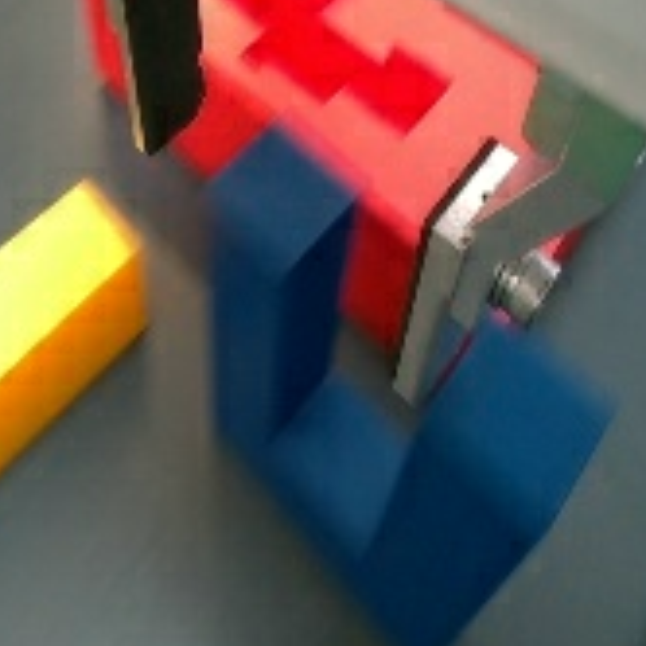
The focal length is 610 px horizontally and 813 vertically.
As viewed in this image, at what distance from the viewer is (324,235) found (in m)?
0.154

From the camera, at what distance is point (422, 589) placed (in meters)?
0.169

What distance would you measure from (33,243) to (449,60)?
17.8 centimetres

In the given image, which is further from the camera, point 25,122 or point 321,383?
point 25,122

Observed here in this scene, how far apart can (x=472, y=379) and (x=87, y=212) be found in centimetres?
15.9

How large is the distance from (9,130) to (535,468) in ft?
0.915

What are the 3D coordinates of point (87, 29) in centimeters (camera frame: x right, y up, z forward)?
(-13.4, 12.6, 33.6)

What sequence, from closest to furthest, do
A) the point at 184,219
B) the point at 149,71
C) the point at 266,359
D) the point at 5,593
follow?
the point at 149,71, the point at 266,359, the point at 5,593, the point at 184,219

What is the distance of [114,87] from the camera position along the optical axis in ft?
1.018

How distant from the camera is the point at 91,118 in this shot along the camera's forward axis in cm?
30.4

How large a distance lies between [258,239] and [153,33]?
0.046m

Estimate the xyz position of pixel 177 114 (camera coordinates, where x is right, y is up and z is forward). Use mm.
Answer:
(-40, 43, 165)

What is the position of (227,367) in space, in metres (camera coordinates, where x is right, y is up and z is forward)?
(-0.031, -0.011, 0.193)

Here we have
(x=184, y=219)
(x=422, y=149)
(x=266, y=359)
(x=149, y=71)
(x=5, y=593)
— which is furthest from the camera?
(x=184, y=219)

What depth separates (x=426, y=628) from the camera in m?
0.179

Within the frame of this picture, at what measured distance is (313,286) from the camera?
163 mm

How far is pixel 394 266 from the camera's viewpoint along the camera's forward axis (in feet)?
0.754

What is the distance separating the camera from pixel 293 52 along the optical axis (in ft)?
1.002

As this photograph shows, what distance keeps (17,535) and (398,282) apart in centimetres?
15.6

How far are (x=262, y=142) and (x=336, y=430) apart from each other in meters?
0.076

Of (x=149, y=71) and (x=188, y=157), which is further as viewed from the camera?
(x=188, y=157)

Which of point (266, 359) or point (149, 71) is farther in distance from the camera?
point (266, 359)

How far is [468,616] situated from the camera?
6.21 inches
